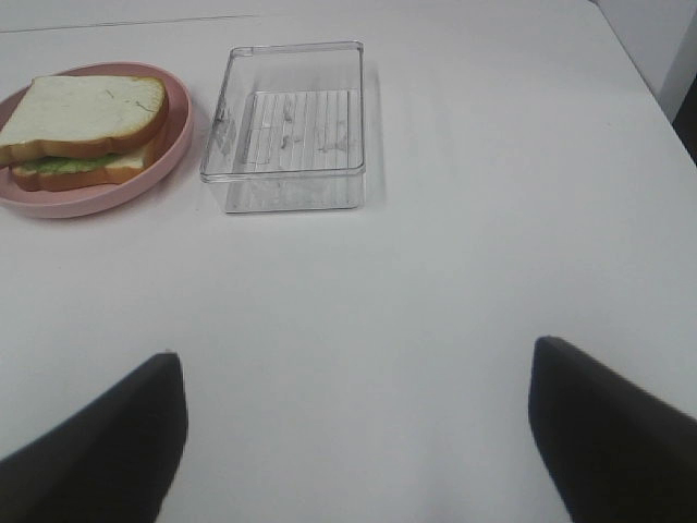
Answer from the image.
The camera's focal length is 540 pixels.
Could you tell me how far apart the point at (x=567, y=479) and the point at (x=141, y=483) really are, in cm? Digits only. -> 7.9
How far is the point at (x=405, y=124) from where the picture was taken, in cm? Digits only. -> 53.1
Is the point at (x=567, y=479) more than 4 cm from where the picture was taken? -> yes
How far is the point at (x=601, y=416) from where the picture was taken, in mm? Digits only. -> 91
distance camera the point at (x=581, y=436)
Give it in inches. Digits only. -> 3.9
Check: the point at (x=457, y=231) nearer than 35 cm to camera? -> no
